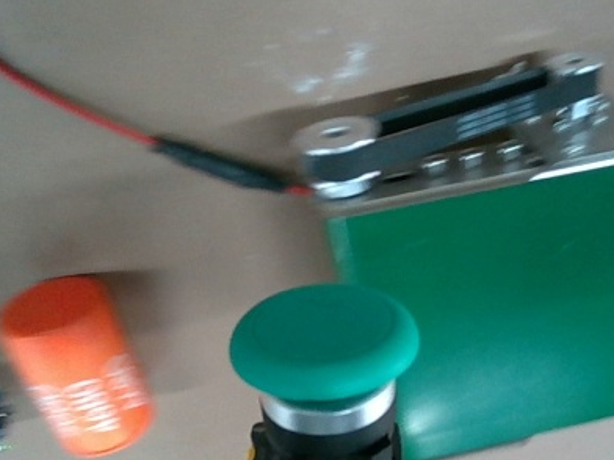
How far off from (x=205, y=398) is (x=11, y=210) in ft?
0.477

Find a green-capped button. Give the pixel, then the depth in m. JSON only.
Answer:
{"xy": [326, 340], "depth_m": 0.126}

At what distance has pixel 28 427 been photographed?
14.08 inches

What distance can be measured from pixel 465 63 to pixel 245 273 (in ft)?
0.481

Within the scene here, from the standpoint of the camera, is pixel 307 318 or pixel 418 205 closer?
pixel 307 318

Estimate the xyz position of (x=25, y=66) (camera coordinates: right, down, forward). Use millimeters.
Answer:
(-109, -63, 259)

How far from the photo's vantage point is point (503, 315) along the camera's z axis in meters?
0.251

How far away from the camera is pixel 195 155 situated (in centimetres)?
27.8

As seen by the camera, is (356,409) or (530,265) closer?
(356,409)

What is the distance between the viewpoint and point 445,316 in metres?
0.250

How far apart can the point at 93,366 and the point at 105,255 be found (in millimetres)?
54

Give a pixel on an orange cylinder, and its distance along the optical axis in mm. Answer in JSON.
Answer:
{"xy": [75, 363], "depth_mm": 283}

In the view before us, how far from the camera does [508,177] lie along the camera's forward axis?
0.724 feet

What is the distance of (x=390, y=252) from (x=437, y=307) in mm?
35

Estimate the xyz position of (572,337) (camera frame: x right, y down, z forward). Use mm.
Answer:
(120, 48, 260)

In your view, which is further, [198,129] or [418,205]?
[198,129]

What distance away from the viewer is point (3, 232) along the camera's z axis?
0.295m

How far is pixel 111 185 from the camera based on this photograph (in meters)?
0.287

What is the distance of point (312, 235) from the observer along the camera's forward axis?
30.7cm
